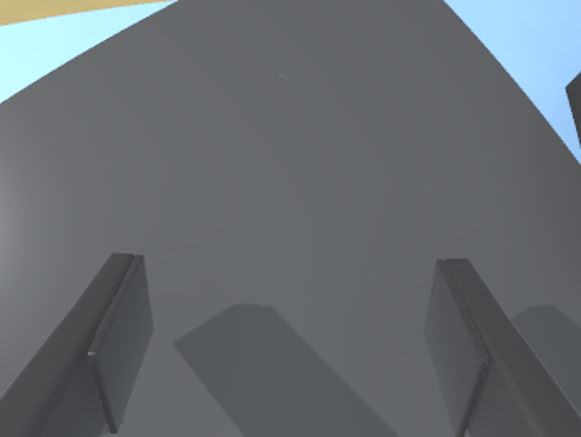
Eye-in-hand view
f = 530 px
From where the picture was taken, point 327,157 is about 16.4 centimeters away.
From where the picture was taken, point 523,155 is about 16.7 centimeters away.
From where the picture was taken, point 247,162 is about 16.2 centimeters away.
